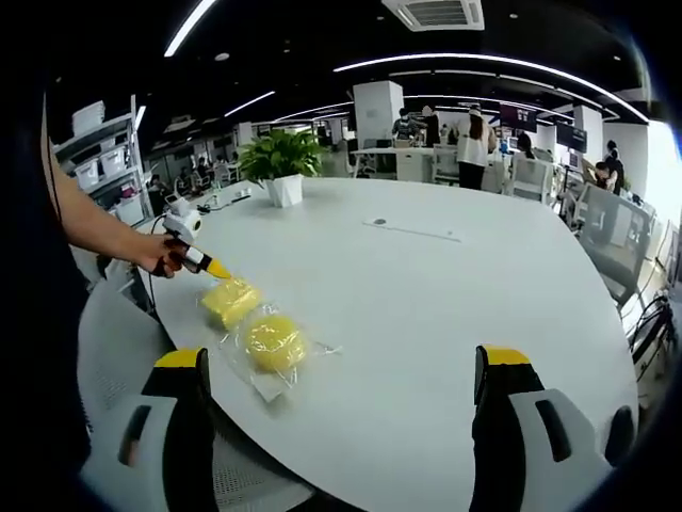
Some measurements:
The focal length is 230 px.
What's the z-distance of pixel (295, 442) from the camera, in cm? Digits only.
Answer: 17.2
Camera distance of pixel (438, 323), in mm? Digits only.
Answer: 304
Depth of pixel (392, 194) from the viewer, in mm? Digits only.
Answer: 904
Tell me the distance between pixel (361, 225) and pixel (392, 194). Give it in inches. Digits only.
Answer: 13.3
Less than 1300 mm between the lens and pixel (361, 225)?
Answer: yes
